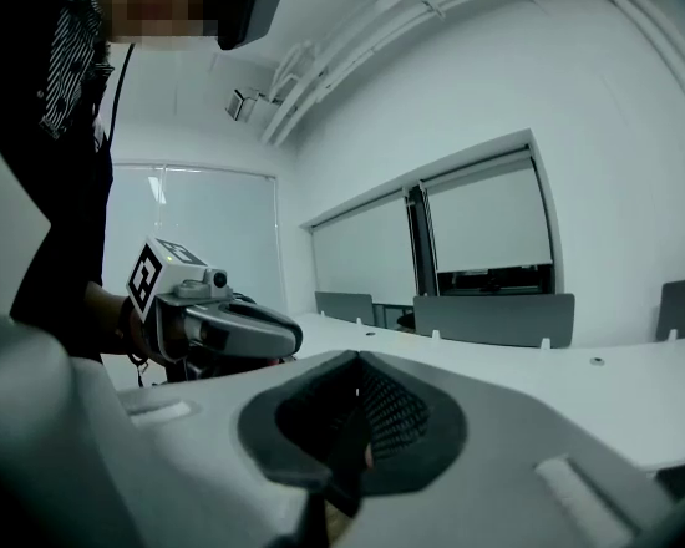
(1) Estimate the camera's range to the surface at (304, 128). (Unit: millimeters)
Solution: 1963 mm.
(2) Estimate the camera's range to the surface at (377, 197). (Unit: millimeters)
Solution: 1446 mm.
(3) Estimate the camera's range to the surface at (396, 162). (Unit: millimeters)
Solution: 1106 mm.
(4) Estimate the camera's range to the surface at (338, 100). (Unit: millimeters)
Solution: 1461 mm.
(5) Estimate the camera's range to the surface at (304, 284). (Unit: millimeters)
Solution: 2177 mm.
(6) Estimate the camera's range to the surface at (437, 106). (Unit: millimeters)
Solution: 809 mm.
